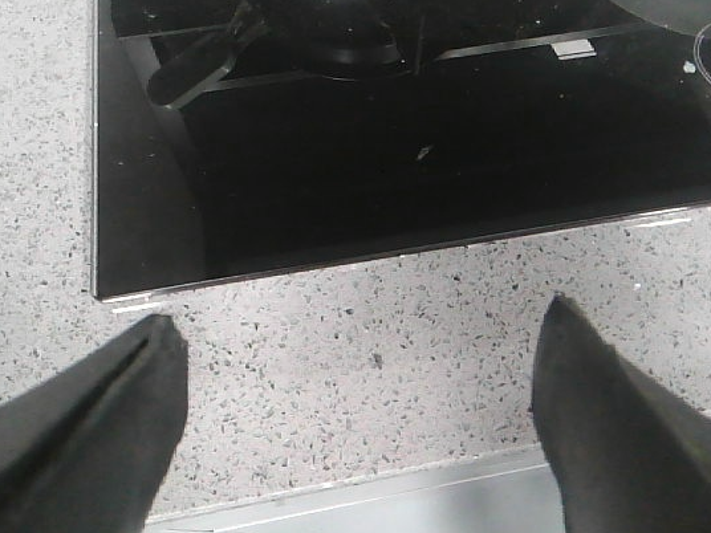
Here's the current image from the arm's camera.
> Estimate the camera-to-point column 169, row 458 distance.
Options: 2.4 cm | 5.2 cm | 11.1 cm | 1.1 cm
11.1 cm
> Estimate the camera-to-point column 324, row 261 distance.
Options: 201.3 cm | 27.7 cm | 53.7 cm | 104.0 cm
27.7 cm
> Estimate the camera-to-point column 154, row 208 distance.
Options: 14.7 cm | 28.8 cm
28.8 cm
